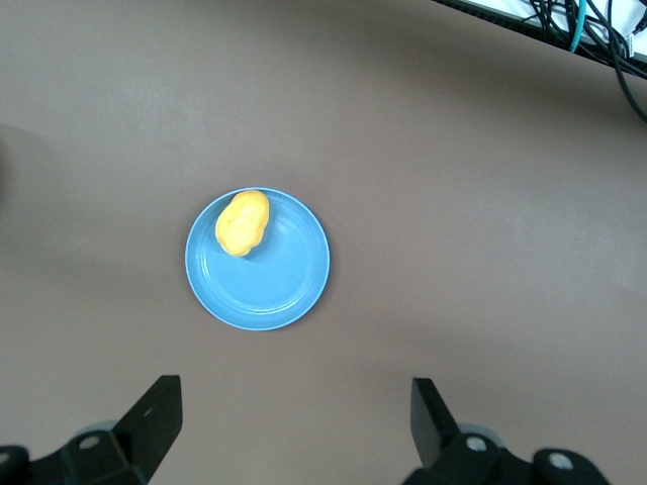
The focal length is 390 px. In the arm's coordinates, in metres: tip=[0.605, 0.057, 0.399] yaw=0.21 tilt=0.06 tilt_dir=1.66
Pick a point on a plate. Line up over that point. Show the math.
Plate: at (264, 290)
Where the gripper would land: (314, 270)
Gap right in the image ~ -0.071 m
Gap up in the image ~ -0.028 m
Image right, in the arm's axes = (cos(yaw), sin(yaw)) = (cos(0.21), sin(0.21)) = (0.978, 0.208)
Image up, in the arm's axes = (-sin(yaw), cos(yaw)) = (-0.208, 0.978)
Move = gap right * image right + gap up * image up = -0.071 * (0.978, 0.208) + (-0.028) * (-0.208, 0.978) = (-0.064, -0.042) m
Goal = tip + move = (0.605, 0.057) + (-0.064, -0.042) = (0.541, 0.015) m
Distance to move = sqrt((-0.064)**2 + (-0.042)**2) = 0.077 m
Lined up before moving (within 0.02 m)? 0.077 >= 0.02, so no
